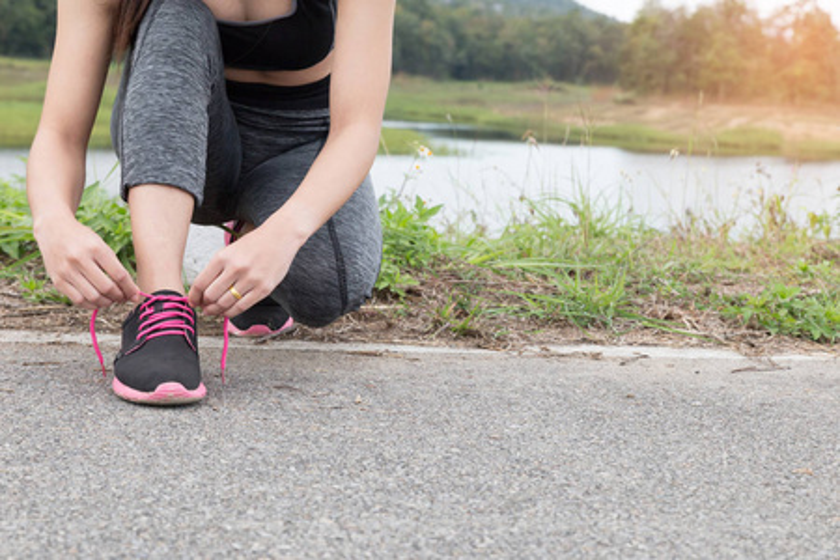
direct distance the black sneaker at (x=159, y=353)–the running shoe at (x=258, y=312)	39 centimeters
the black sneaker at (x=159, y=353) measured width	8 centimeters
